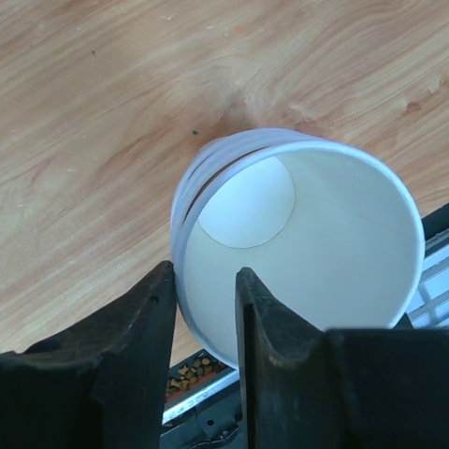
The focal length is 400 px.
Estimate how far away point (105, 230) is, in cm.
29.1
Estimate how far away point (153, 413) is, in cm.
10.2
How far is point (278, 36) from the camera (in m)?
0.268
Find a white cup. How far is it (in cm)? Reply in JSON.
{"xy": [295, 210], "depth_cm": 22.8}
